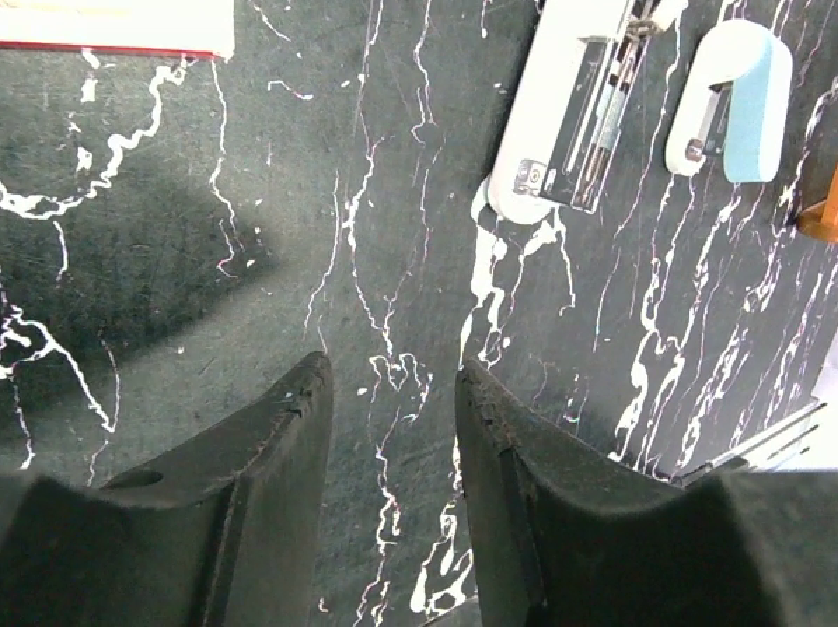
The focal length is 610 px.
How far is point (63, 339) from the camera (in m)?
0.141
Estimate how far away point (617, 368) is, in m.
0.322
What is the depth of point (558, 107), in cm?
19.7
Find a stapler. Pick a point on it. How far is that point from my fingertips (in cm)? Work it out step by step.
Where the fingertips would meet: at (391, 369), depth ≈ 14.9 cm
Stapler: at (740, 73), depth ≈ 25.2 cm
Ahead = object depth - fingertip depth = 25.2 - 14.9 = 10.3 cm
Right of the fingertips ≈ 14.5 cm
Down from the fingertips ≈ -11.2 cm
Total distance = sqrt(ahead^2 + right^2 + down^2) = sqrt(10.3^2 + 14.5^2 + (-11.2)^2) = 21.0 cm
